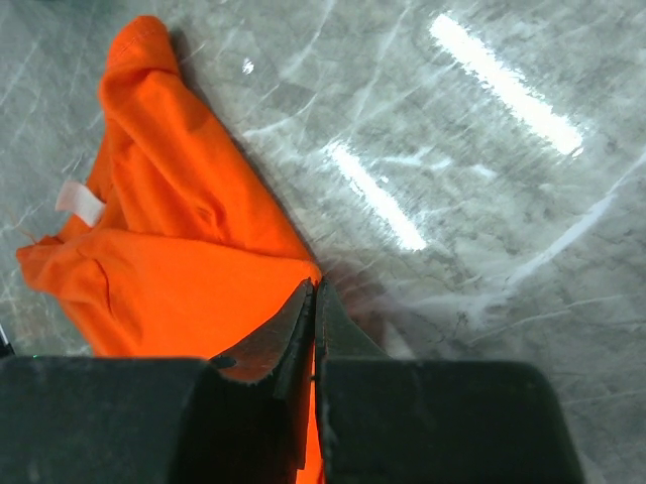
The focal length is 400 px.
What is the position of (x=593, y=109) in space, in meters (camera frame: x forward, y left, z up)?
(0.114, -0.076, 0.038)

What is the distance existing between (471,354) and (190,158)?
151mm

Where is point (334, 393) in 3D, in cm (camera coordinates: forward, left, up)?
(3.2, 0.0, -1.3)

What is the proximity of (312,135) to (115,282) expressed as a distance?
170 mm

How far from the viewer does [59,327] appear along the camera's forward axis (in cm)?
35.0

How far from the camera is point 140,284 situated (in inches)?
9.20

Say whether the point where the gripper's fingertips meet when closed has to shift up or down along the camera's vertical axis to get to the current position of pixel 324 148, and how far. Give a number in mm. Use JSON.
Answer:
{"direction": "up", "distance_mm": 57}

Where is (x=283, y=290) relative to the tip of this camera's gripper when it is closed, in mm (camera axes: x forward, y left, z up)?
(27, 16, -4)

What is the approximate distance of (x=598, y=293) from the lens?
119 mm

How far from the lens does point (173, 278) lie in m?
0.212

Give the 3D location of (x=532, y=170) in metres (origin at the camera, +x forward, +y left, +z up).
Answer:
(0.125, -0.064, 0.022)

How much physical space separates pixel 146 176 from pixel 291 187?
3.46 inches

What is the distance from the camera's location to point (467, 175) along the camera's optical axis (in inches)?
5.36

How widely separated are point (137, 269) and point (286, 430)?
0.649 ft

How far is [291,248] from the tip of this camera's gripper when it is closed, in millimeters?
32

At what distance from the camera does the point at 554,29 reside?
4.58 inches

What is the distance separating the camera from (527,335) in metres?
0.132

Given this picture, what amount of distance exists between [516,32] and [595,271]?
0.077 m

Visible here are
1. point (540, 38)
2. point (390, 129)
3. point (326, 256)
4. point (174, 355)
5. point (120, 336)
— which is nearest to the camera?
point (540, 38)

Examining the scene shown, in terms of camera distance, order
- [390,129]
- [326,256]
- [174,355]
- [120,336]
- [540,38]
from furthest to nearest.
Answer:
[120,336]
[174,355]
[326,256]
[390,129]
[540,38]

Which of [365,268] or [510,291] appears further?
[365,268]

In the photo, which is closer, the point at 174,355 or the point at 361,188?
the point at 361,188

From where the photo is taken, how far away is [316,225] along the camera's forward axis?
0.575ft

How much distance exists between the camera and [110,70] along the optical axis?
0.191 meters

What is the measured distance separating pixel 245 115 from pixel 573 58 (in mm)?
135

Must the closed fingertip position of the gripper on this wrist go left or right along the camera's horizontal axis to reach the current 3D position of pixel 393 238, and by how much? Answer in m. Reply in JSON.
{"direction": "right", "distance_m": 0.030}

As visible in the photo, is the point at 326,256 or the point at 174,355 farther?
the point at 174,355
